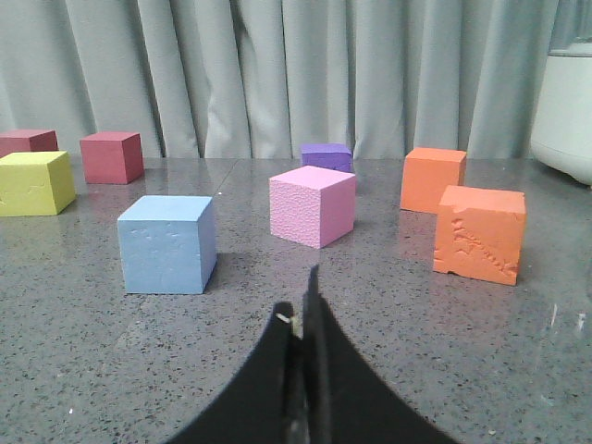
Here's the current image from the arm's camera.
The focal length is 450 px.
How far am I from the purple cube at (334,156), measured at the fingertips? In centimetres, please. 44.2
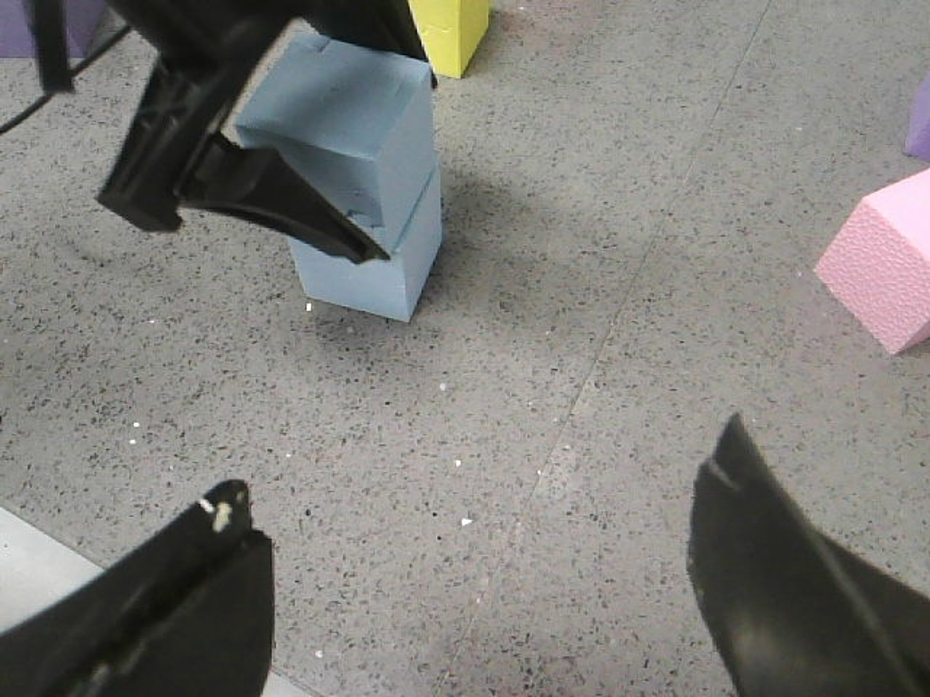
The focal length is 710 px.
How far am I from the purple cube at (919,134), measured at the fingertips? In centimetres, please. 43.8
